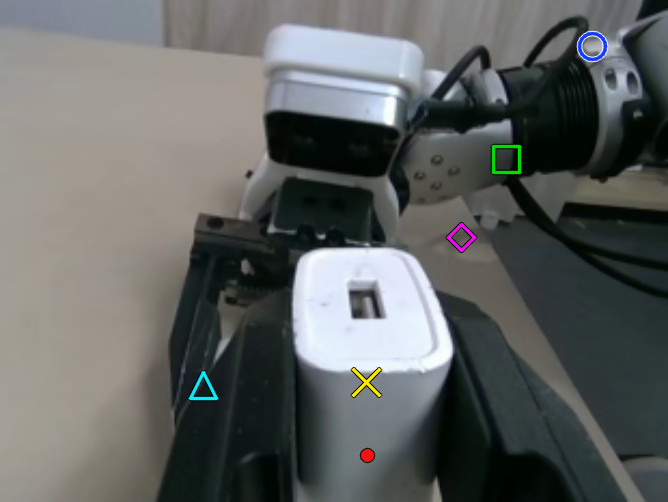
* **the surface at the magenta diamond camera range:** 12.8 in
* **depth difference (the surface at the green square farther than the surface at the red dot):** 7.8 in
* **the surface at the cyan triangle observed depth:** 2.8 in
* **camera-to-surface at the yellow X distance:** 2.6 in
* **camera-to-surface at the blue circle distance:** 10.5 in
